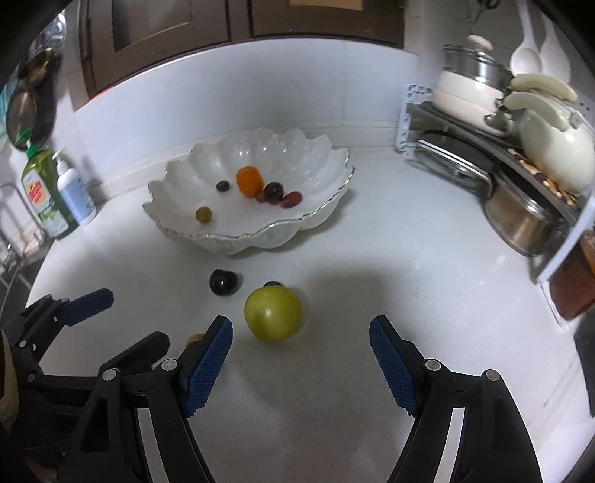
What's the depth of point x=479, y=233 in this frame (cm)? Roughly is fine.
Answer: Around 28 centimeters.
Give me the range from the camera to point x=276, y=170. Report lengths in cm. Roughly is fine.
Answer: Around 37 centimeters.
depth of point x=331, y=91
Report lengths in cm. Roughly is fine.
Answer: Around 38 centimeters.
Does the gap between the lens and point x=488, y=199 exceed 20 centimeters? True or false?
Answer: True.
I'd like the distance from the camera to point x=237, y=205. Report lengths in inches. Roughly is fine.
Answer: Around 12 inches.
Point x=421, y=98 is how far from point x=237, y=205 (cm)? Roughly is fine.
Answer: Around 42 centimeters.
